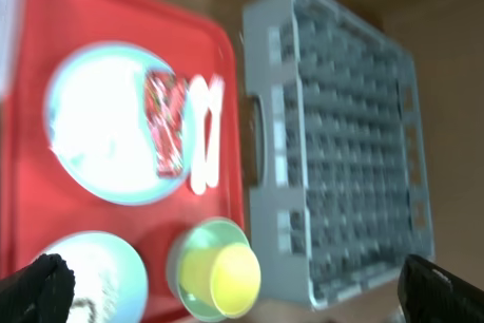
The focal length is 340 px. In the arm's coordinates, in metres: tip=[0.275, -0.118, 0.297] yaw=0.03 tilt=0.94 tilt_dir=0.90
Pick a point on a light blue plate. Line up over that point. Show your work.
Light blue plate: pixel (110, 166)
Spot straight below the gripper: (19, 233)
Gap right in the picture: about 0.081 m
Gap up in the picture: about 0.074 m
Picture right, in the arm's axes = (cos(yaw), sin(yaw)) = (cos(0.03), sin(0.03)) = (1.000, 0.030)
Picture up, in the arm's axes = (-sin(yaw), cos(yaw)) = (-0.030, 1.000)
Move = gap right * picture right + gap up * picture up = 0.081 * (1.000, 0.030) + 0.074 * (-0.030, 1.000) = (0.079, 0.076) m
Target = tip + move = (0.275, -0.118) + (0.079, 0.076) = (0.354, -0.042) m
Distance to move = sqrt(0.079^2 + 0.076^2) = 0.110 m
Lined up already (within 0.02 m)? 0.110 >= 0.02, so no
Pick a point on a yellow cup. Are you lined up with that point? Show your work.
Yellow cup: pixel (233, 267)
Spot straight below the gripper: (19, 233)
Gap right in the picture: about 0.229 m
Gap up in the picture: about -0.042 m
Picture right, in the arm's axes = (cos(yaw), sin(yaw)) = (cos(0.03), sin(0.03)) = (1.000, 0.030)
Picture up, in the arm's axes = (-sin(yaw), cos(yaw)) = (-0.030, 1.000)
Move = gap right * picture right + gap up * picture up = 0.229 * (1.000, 0.030) + (-0.042) * (-0.030, 1.000) = (0.230, -0.035) m
Target = tip + move = (0.275, -0.118) + (0.230, -0.035) = (0.505, -0.153) m
Distance to move = sqrt(0.230^2 + (-0.035)^2) = 0.233 m
Lined up (within 0.02 m)? 0.233 >= 0.02, so no
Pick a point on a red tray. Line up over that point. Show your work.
Red tray: pixel (83, 12)
Spot straight below the gripper: (19, 233)
Gap right in the picture: about 0.034 m
Gap up in the picture: about 0.247 m
Picture right, in the arm's axes = (cos(yaw), sin(yaw)) = (cos(0.03), sin(0.03)) = (1.000, 0.030)
Picture up, in the arm's axes = (-sin(yaw), cos(yaw)) = (-0.030, 1.000)
Move = gap right * picture right + gap up * picture up = 0.034 * (1.000, 0.030) + 0.247 * (-0.030, 1.000) = (0.027, 0.248) m
Target = tip + move = (0.275, -0.118) + (0.027, 0.248) = (0.302, 0.130) m
Distance to move = sqrt(0.027^2 + 0.248^2) = 0.249 m
Lined up already (within 0.02 m)? 0.249 >= 0.02, so no
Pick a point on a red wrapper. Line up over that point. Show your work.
Red wrapper: pixel (166, 87)
Spot straight below the gripper: (19, 233)
Gap right in the picture: about 0.136 m
Gap up in the picture: about 0.179 m
Picture right, in the arm's axes = (cos(yaw), sin(yaw)) = (cos(0.03), sin(0.03)) = (1.000, 0.030)
Picture up, in the arm's axes = (-sin(yaw), cos(yaw)) = (-0.030, 1.000)
Move = gap right * picture right + gap up * picture up = 0.136 * (1.000, 0.030) + 0.179 * (-0.030, 1.000) = (0.131, 0.183) m
Target = tip + move = (0.275, -0.118) + (0.131, 0.183) = (0.406, 0.065) m
Distance to move = sqrt(0.131^2 + 0.183^2) = 0.225 m
Lined up already (within 0.02 m)? 0.225 >= 0.02, so no
